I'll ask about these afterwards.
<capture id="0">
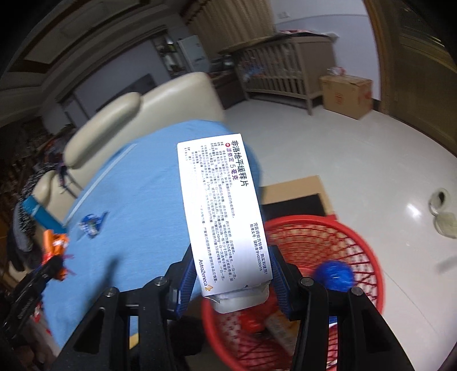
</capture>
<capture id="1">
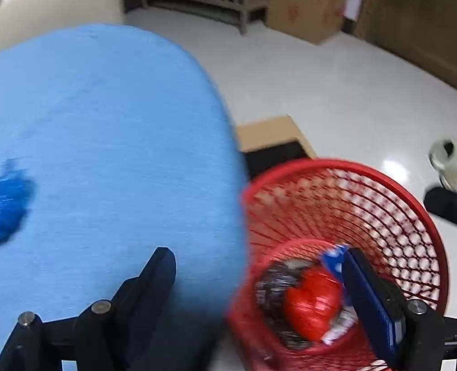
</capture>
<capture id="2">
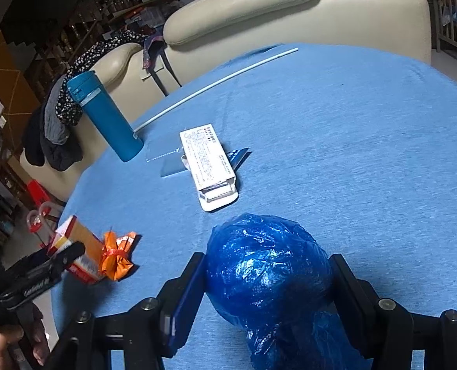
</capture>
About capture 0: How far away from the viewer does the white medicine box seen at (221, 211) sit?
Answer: Around 4.0 inches
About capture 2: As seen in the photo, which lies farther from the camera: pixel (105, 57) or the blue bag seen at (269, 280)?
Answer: Pixel (105, 57)
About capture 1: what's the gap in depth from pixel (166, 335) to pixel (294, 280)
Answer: Around 4.6 inches
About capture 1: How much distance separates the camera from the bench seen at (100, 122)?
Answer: Around 10.5 inches
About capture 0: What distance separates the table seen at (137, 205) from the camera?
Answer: Around 13.2 inches
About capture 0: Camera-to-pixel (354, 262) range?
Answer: Around 7.9 inches
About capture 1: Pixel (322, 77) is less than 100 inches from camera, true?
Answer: Yes
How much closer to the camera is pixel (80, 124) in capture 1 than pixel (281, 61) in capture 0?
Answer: 41.6 inches
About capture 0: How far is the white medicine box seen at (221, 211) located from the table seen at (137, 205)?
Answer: Around 11.9 inches
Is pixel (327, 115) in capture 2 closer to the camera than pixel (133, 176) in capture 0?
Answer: Yes
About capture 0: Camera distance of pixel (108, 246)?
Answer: Around 11.2 inches
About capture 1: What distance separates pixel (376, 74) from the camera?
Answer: Around 57.6 inches
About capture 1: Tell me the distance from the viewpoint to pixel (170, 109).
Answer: Around 10.8 inches
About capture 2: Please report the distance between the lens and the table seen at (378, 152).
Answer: Around 9.2 inches
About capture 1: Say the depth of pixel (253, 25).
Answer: Around 71.7 inches
